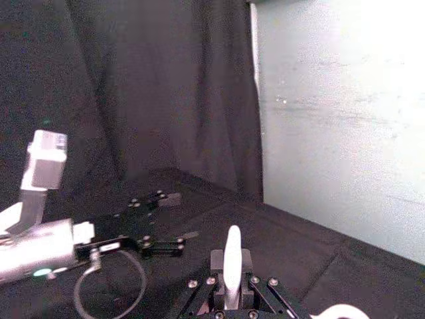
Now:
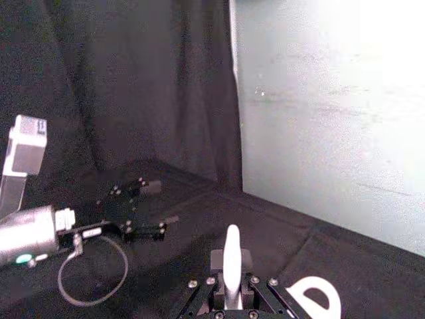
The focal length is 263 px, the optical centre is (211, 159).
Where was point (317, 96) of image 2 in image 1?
[343, 104]
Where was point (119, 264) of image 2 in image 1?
[137, 279]
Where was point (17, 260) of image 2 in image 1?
[35, 274]
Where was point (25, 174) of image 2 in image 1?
[44, 189]
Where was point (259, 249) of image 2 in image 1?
[282, 267]
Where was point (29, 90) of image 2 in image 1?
[54, 100]
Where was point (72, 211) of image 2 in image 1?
[91, 225]
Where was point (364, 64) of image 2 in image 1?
[395, 70]
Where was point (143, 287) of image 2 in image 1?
[160, 304]
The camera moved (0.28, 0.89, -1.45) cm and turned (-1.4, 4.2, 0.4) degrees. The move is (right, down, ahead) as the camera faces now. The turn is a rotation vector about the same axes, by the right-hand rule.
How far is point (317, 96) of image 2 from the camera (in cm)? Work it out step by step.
Match in image 1: (343, 104)
Lens distortion: small
With the camera's turn undone = (343, 104) rotated by (1.4, -4.2, -0.4) degrees = (320, 98)
Disparity in x = 320 - 317 = 3 px, too small to triangulate
Depth: about 72.2 cm
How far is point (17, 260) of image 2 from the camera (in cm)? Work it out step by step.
Match in image 1: (35, 274)
Lens distortion: small
With the camera's turn undone = (35, 274) rotated by (1.4, -4.2, -0.4) degrees = (9, 274)
Disparity in y = 274 - 260 = 14 px
Pixels from centre = 274 - 159 = 115 px
Depth = (focal length * move down - pixels from centre * move ahead) / disparity = (263 * 0.89 - 115 * (-1.45)) / 14 = (234.07 - (-166.75)) / 14 = 400.82 / 14 = 28.6 cm
